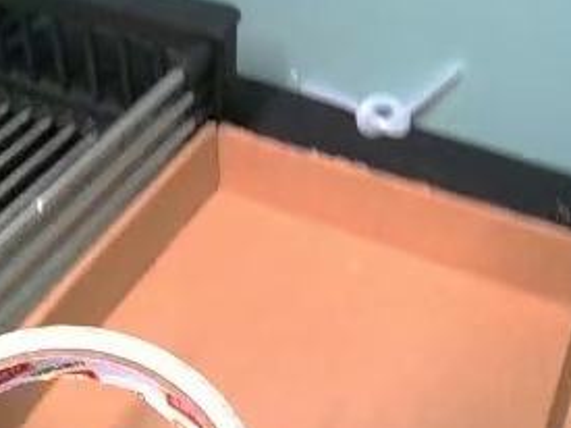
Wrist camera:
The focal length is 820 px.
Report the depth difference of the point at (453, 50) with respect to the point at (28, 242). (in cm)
14.4
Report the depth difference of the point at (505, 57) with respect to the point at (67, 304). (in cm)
10.8
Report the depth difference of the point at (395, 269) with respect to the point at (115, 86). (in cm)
-6.2
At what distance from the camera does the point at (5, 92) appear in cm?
48.6
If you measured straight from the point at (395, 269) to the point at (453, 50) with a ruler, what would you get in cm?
13.2
